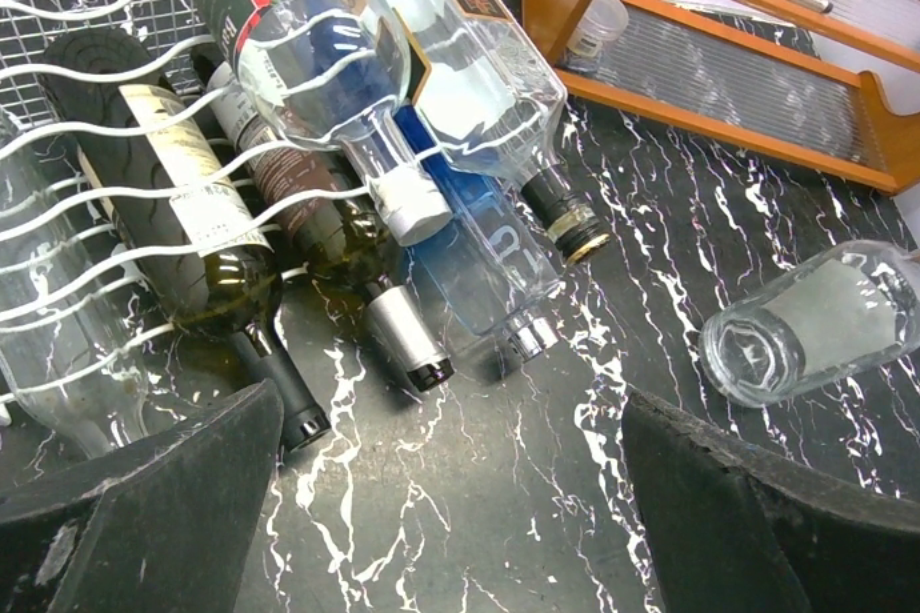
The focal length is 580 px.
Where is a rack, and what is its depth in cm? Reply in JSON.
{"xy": [908, 145], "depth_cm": 68.4}
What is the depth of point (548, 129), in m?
0.334
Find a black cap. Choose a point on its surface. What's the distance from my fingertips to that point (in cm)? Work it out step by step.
Where the fingertips would meet: at (446, 394), depth ~ 14.9 cm
Black cap: at (430, 376), depth ~ 37.0 cm
Ahead = object depth - fingertip depth = 37.0 - 14.9 = 22.1 cm
Right of the fingertips ~ -1.4 cm
Down from the fingertips ~ 1.5 cm
Straight-line distance = sqrt(ahead**2 + right**2 + down**2) = sqrt(22.1**2 + (-1.4)**2 + 1.5**2) = 22.2 cm
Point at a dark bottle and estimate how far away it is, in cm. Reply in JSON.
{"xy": [335, 232], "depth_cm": 37.3}
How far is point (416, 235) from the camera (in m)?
0.306
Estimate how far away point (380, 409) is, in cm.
40.3
